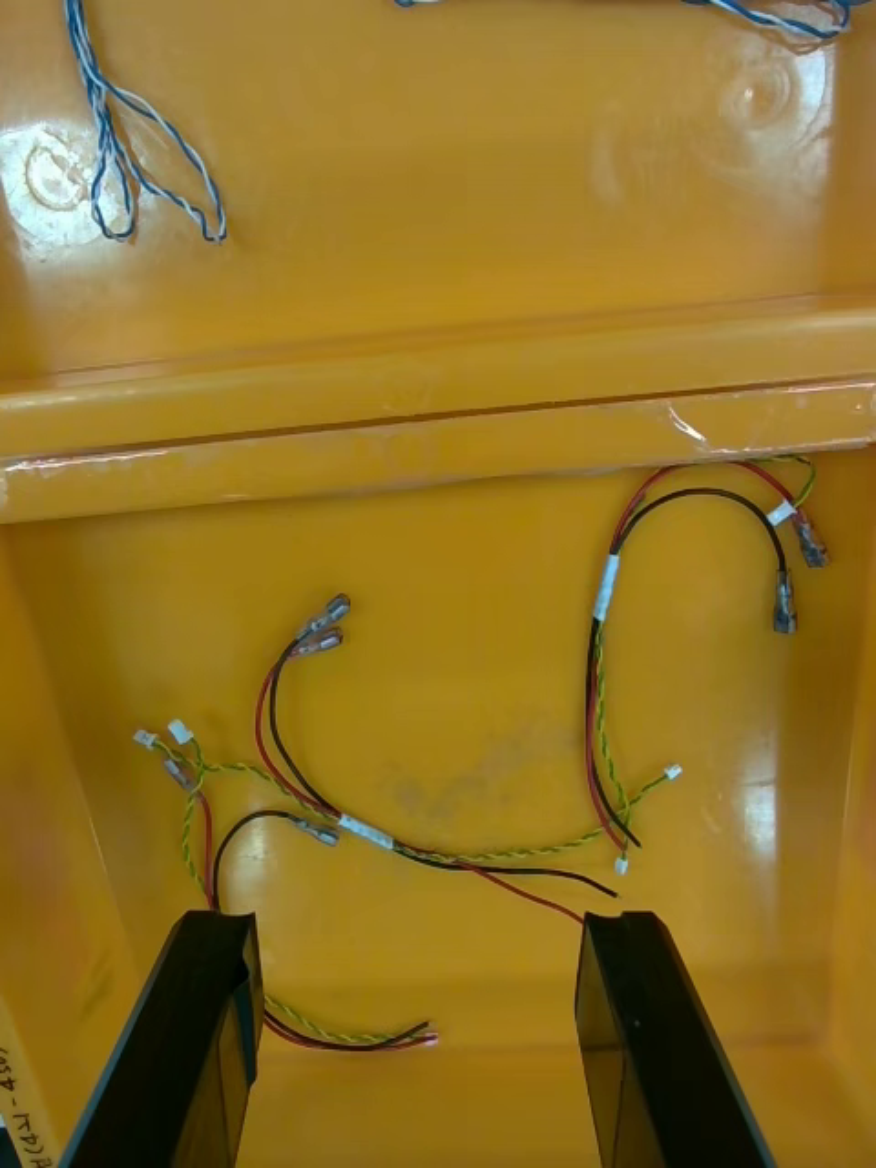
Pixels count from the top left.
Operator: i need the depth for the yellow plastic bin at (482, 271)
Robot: 22.0 centimetres.
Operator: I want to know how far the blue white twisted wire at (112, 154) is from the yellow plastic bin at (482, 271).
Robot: 11.6 centimetres.
